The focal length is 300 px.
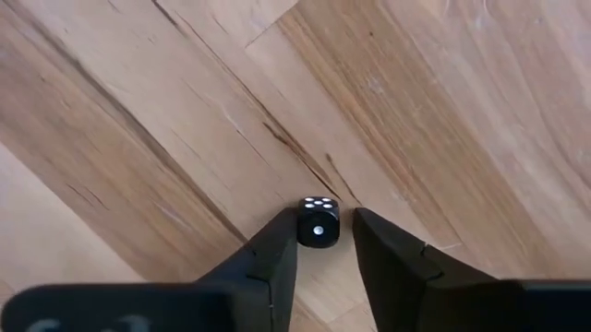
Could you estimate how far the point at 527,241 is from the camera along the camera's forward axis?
0.108 meters

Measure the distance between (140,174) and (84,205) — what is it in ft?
0.082

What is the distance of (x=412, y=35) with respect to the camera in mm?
93

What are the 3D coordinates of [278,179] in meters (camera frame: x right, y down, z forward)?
(-0.008, 0.005, 0.104)

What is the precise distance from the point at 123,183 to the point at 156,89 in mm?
36

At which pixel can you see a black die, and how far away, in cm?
[316,224], 9.5 cm

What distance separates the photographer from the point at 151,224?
108 mm

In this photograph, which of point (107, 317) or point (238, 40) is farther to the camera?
point (238, 40)

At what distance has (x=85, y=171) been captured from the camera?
4.12 inches

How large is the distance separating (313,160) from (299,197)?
0.047ft

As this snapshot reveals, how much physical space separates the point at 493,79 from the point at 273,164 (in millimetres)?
77

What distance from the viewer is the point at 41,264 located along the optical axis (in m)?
0.113

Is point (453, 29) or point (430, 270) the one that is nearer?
point (430, 270)

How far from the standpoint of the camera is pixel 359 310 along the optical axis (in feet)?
0.378

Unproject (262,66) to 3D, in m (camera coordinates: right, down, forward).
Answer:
(-0.012, -0.032, 0.096)

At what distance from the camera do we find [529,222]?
106mm

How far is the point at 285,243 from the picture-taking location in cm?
7.6

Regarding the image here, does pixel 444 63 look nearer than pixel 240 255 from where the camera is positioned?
No
